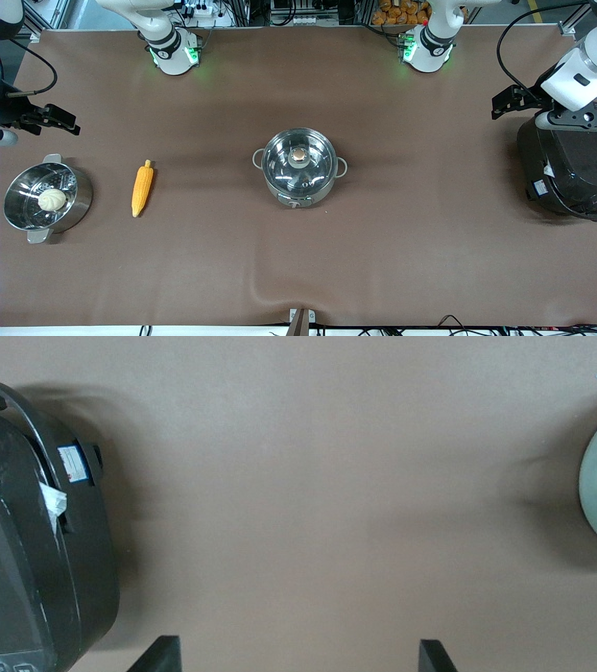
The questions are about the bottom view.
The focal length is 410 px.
- does the gripper need to shift right to line up with the big black rice cooker @ (x=51, y=566)
- No.
- How much approach distance remains between the fingertips and the big black rice cooker @ (x=51, y=566), in cm? Roughly is fine.
- 29cm.
